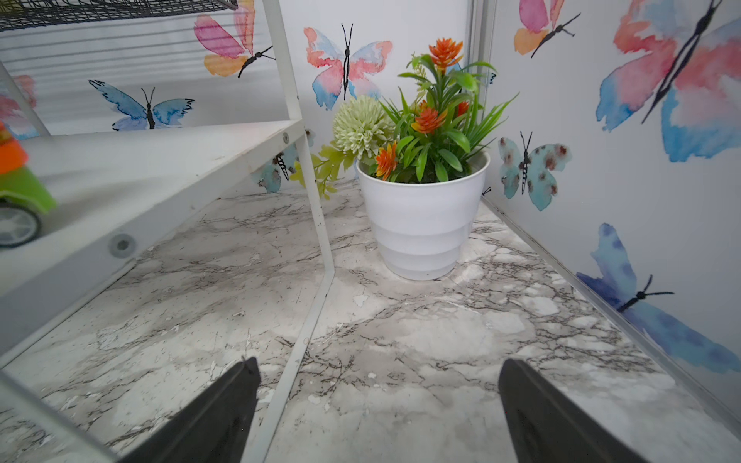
[INFO] Gripper-view vertical move to the potted plant at <402, 174>: Up
[INFO] left/right shift for the potted plant at <402, 174>: Right by 2.6 centimetres
[INFO] camera depth of the potted plant at <402, 174>: 24.0 centimetres
